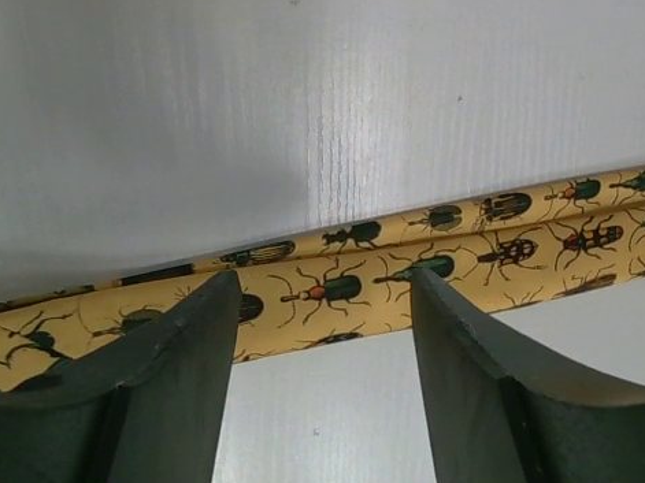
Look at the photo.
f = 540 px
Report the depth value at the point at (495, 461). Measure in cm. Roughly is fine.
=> I'd say 8cm.
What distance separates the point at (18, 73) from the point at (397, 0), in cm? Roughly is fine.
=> Just about 11cm.
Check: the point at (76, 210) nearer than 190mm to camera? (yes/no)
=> Yes.
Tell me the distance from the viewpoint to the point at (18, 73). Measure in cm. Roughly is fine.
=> 13cm.
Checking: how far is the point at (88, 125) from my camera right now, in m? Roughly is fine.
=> Around 0.14m.
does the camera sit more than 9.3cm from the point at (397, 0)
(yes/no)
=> Yes.
